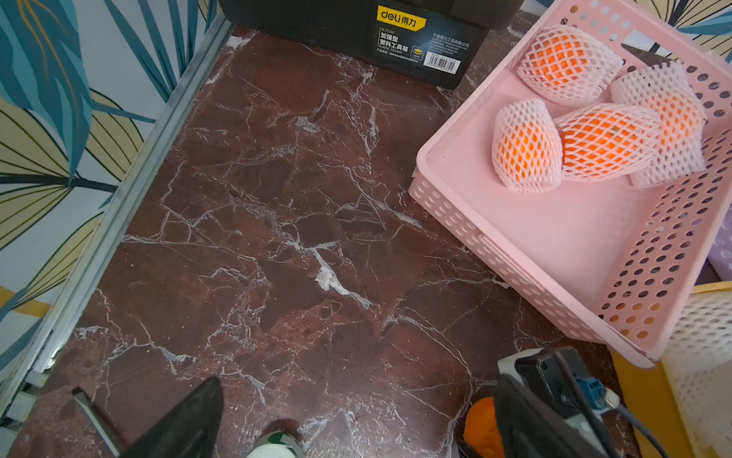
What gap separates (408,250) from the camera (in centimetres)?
31.9

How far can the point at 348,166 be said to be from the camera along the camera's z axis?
33.8 centimetres

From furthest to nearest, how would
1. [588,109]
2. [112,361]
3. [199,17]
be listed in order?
1. [199,17]
2. [588,109]
3. [112,361]

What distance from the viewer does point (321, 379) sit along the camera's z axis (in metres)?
0.275

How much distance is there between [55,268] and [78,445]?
0.591 ft

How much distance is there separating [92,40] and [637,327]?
23.29 inches

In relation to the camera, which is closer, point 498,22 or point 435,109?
point 498,22

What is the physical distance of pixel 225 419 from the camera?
25.7 cm

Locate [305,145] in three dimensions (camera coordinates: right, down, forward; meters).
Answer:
(-0.076, -0.097, 0.340)

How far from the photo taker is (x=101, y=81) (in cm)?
29.4

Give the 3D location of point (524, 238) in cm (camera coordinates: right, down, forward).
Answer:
(18.8, 1.1, 33.3)

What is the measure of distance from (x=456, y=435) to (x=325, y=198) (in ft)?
0.883

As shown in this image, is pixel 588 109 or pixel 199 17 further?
pixel 199 17

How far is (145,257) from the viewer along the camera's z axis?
0.941 ft

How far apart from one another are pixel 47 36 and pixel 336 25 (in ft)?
0.909

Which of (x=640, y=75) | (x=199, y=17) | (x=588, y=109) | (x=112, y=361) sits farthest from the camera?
(x=199, y=17)

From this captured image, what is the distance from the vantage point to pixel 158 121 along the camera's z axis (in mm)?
379

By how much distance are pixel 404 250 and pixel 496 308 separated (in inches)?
4.69

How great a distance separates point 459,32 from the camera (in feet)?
0.983

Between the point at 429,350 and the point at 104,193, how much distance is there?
426 mm

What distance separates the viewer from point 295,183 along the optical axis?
0.326 metres

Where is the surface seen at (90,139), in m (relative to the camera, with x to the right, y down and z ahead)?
(-0.310, -0.093, 0.298)
